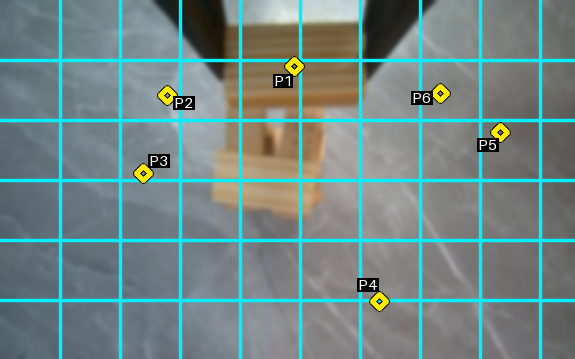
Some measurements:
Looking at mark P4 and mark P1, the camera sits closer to mark P1.
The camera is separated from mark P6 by 7.9 inches.
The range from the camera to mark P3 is 8.2 inches.
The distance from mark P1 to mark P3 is 7.9 inches.
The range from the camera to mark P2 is 8.0 inches.
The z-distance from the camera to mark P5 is 8.0 inches.
